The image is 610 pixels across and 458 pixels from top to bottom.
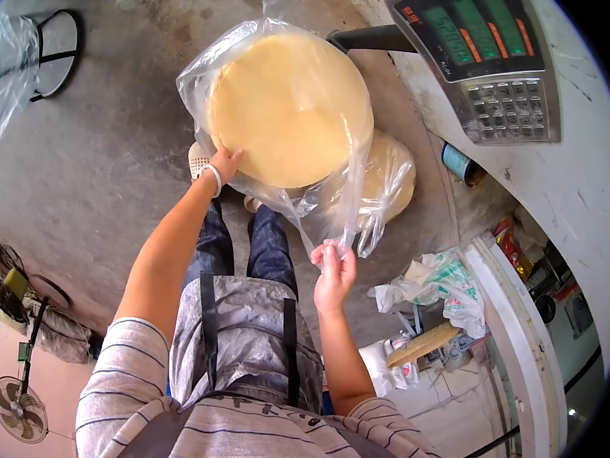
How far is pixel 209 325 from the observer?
429mm

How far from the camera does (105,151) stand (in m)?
0.605

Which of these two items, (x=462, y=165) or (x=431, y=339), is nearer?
(x=462, y=165)

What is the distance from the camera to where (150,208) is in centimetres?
80.8

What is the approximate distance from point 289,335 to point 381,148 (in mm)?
602

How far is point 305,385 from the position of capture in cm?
44.8

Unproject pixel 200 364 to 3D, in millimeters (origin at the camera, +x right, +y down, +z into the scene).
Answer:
(-217, 295, 411)

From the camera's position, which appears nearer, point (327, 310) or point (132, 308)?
point (132, 308)

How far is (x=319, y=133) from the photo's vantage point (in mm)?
555

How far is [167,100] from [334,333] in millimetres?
787

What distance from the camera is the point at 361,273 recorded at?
1.448 metres

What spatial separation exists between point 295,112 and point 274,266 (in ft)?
1.339

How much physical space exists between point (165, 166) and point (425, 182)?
1.122 metres

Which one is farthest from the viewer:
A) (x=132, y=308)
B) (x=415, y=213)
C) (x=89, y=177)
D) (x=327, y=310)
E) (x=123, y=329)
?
(x=415, y=213)

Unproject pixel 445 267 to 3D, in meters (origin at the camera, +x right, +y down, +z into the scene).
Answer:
(0.960, 0.249, 1.370)

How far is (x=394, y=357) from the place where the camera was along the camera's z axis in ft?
5.507

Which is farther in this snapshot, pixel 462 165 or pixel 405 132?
pixel 405 132

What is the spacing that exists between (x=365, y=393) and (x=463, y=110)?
0.447m

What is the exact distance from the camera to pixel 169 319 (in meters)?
0.238

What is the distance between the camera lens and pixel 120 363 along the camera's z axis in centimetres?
14.1

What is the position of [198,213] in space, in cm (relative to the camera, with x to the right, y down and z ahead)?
(-18.0, -2.7, 36.9)

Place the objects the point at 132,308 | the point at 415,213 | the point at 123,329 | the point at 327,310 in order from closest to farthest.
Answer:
the point at 123,329 < the point at 132,308 < the point at 327,310 < the point at 415,213

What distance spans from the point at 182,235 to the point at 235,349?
10.44 inches
